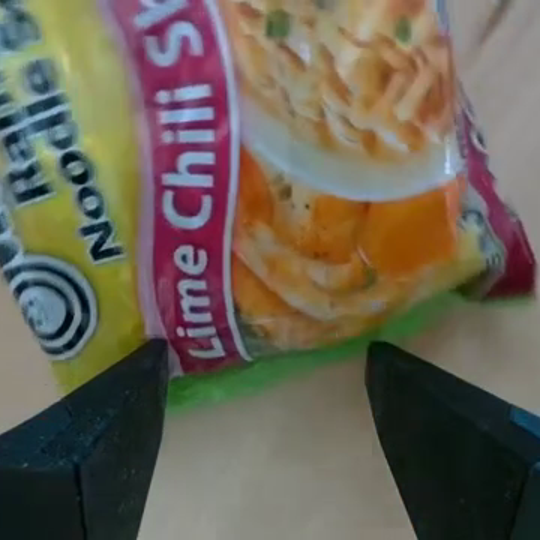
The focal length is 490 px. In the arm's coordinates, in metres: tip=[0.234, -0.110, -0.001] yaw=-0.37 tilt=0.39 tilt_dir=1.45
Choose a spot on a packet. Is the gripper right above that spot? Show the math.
Packet: at (210, 155)
Spot straight below the gripper: (265, 352)
Gap right in the picture ~ -0.009 m
Gap up in the picture ~ 0.039 m
Picture right, in the arm's axes = (cos(yaw), sin(yaw)) = (cos(-0.37), sin(-0.37)) = (0.932, -0.362)
Picture up, in the arm's axes = (-sin(yaw), cos(yaw)) = (0.362, 0.932)
Move = gap right * picture right + gap up * picture up = -0.009 * (0.932, -0.362) + 0.039 * (0.362, 0.932) = (0.006, 0.040) m
New position = tip + move = (0.234, -0.110) + (0.006, 0.040) = (0.240, -0.070) m
Distance to move = sqrt(0.006**2 + 0.040**2) = 0.040 m
Lined up (within 0.02 m)? 0.040 >= 0.02, so no
